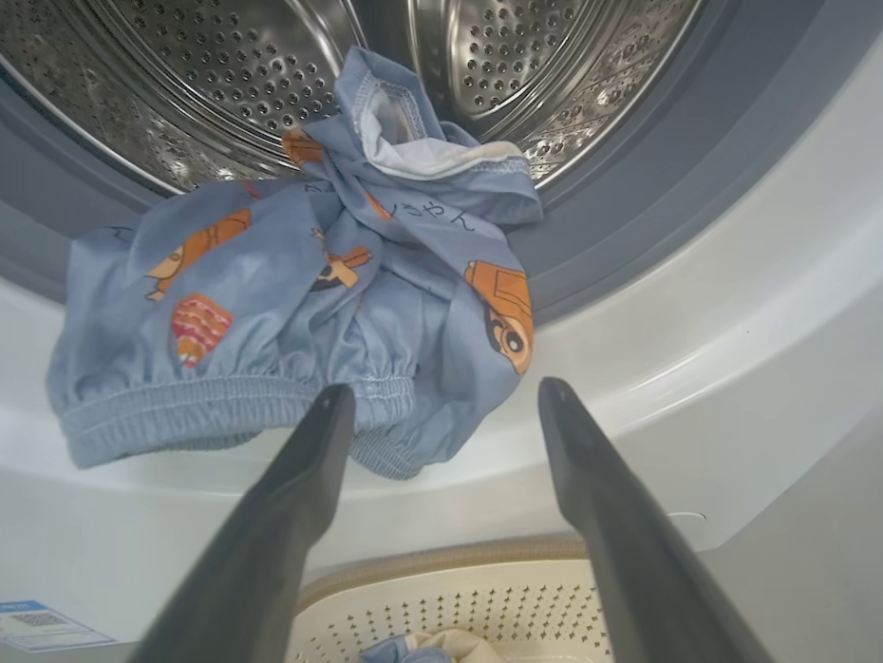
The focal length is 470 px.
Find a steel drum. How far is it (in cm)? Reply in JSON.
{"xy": [232, 56], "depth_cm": 38.8}
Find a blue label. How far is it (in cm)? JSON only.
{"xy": [23, 624], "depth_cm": 29.9}
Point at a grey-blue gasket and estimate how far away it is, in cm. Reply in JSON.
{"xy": [659, 150], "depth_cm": 17.7}
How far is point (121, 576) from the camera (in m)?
0.268
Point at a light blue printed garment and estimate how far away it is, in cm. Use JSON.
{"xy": [280, 302], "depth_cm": 14.6}
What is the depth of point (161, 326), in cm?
13.4
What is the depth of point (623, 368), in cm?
23.4
